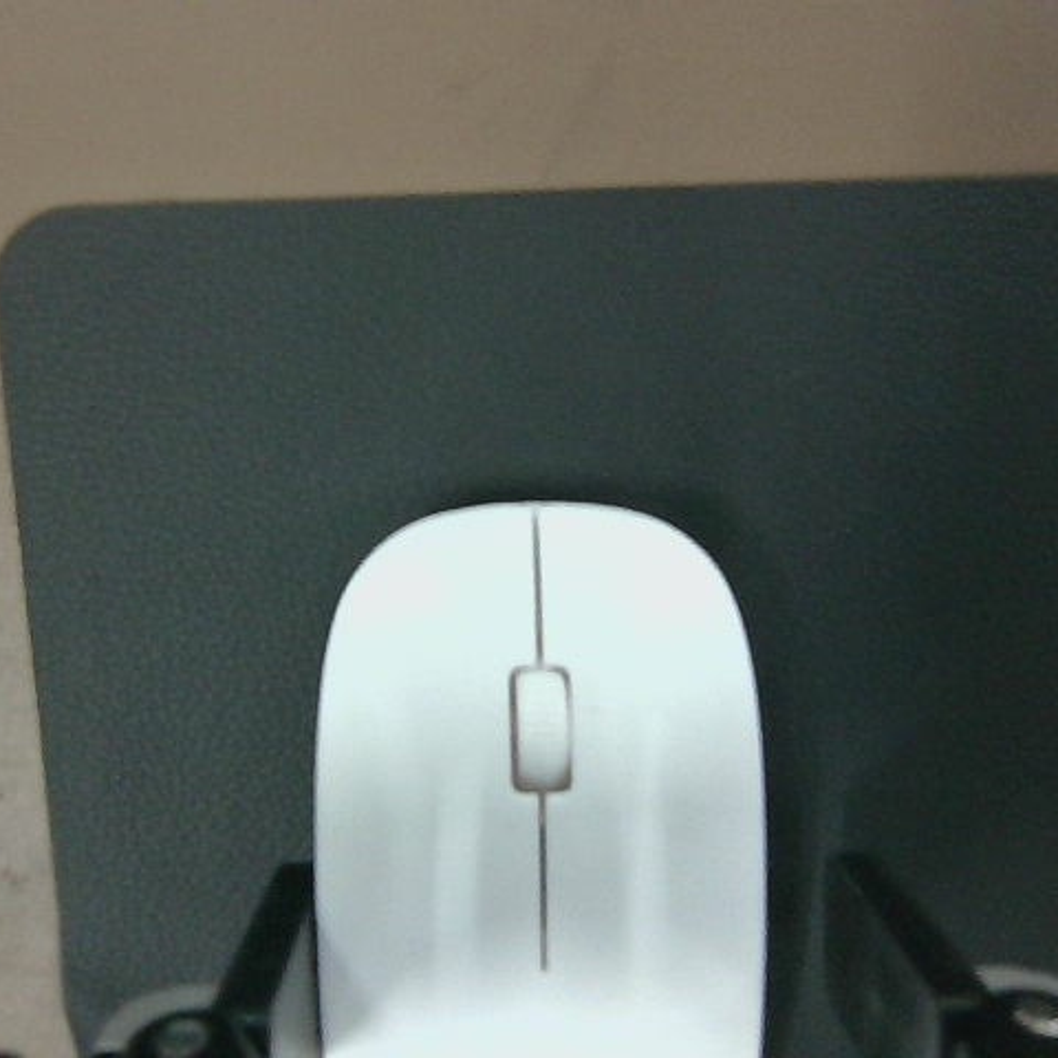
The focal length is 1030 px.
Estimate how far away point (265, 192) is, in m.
0.140
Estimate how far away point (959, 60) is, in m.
0.138
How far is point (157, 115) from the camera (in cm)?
13.8
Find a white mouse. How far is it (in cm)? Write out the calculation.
Pixel: (541, 849)
Edge pixels: (316, 780), (761, 780)
Size in the image = 761 - 316 = 445 px
Physical size ≈ 5.7 cm
Depth = focal length × physical size / size in the image = 1030 × 5.7 / 445 = 13.2 cm
